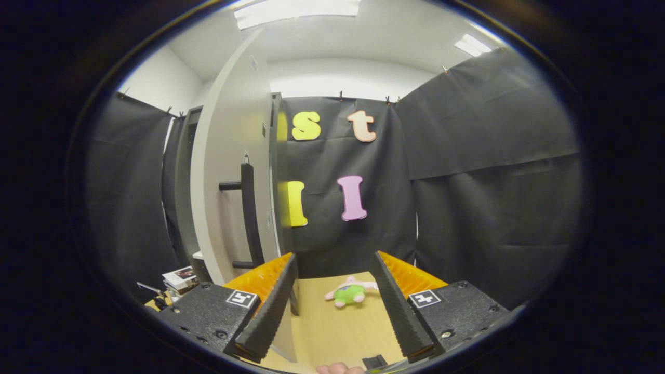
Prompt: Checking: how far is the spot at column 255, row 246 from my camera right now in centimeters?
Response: Around 14.5 cm.

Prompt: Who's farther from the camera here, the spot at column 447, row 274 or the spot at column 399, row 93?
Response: The spot at column 399, row 93.

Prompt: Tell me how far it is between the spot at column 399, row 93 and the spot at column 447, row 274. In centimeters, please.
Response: Around 164.9 cm.

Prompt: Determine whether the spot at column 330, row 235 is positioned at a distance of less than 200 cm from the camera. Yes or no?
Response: Yes.

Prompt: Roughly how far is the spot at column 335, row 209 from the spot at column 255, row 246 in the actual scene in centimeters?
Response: Around 92.2 cm.

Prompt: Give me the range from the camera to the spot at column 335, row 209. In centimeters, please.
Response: Around 106.0 cm.

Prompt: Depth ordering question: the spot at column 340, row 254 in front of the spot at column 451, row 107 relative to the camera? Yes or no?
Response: No.

